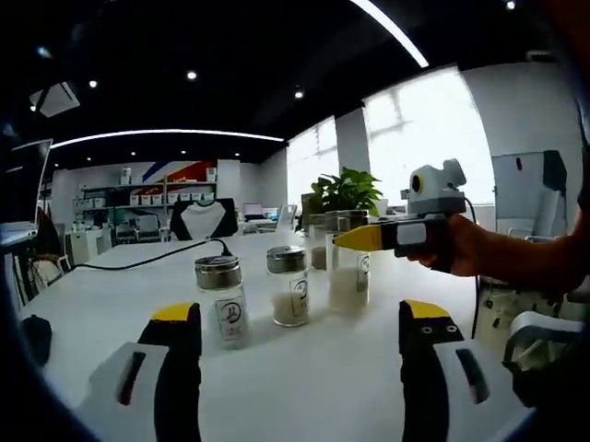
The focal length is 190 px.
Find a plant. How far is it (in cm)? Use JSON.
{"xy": [351, 191], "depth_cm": 96.2}
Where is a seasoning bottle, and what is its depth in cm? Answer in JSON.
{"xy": [286, 260], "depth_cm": 19.9}
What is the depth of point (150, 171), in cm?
400.4
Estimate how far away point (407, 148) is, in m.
2.17
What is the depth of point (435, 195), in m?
0.19
